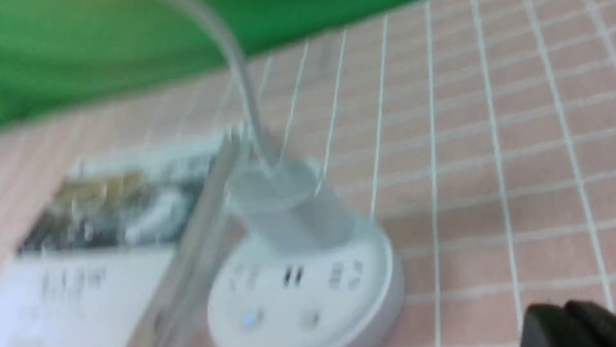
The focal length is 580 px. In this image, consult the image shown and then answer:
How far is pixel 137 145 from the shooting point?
67.7 cm

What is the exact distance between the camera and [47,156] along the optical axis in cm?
75.6

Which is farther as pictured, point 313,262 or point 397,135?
point 397,135

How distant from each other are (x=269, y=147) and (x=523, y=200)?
17.0 centimetres

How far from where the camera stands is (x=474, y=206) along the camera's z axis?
39.2 cm

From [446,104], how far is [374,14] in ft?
0.66

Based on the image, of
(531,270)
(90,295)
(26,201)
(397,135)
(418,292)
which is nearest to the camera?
(531,270)

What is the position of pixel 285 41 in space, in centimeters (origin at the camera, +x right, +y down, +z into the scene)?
(-2.6, -15.6, 69.7)

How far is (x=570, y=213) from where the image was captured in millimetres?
353

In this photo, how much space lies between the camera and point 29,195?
0.70 m

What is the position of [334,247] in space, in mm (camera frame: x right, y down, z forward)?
(17, 49, 379)

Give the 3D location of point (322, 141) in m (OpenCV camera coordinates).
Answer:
(0.013, -0.029, 0.524)

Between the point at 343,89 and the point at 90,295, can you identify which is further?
the point at 343,89

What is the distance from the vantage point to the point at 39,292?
470mm

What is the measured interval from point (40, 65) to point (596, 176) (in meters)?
0.73

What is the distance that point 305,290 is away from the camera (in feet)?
1.20

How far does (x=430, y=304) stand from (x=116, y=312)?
0.721 ft

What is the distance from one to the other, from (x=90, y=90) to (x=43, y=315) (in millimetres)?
466

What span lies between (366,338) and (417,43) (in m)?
0.33

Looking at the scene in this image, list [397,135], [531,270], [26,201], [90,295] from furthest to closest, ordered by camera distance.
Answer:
[26,201] > [397,135] > [90,295] > [531,270]

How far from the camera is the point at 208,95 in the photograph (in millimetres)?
694

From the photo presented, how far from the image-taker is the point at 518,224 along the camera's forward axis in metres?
0.36

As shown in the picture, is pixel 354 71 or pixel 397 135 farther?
pixel 354 71
